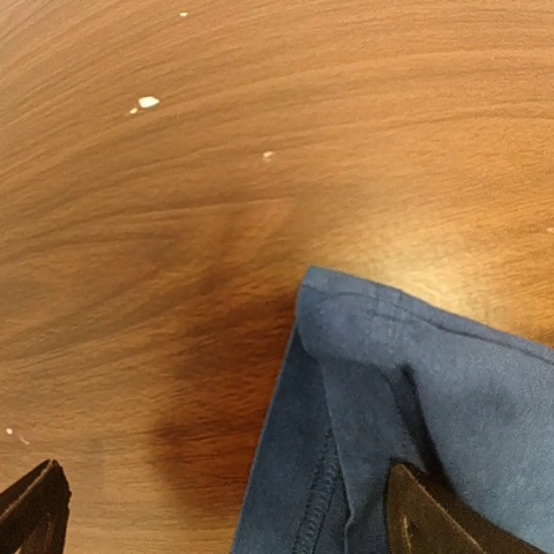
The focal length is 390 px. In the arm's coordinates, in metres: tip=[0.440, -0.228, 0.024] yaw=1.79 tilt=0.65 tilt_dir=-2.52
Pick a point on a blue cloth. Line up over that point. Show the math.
Blue cloth: pixel (391, 377)
Where the gripper would land: (242, 474)
Error right in the picture ≈ 0.042 m
Error up in the picture ≈ 0.029 m
Picture right, in the arm's axes = (cos(yaw), sin(yaw)) = (cos(1.79), sin(1.79)) = (-0.217, 0.976)
Picture up, in the arm's axes = (-sin(yaw), cos(yaw)) = (-0.976, -0.217)
Move = error right × picture right + error up × picture up = 0.042 × (-0.217, 0.976) + 0.029 × (-0.976, -0.217) = (-0.037, 0.035) m
Goal = tip + move = (0.440, -0.228) + (-0.037, 0.035) = (0.403, -0.193) m
Distance to move = √((-0.037)² + 0.035²) = 0.051 m
Lined up before the move (within 0.02 m)? 0.051 ≥ 0.02, so no
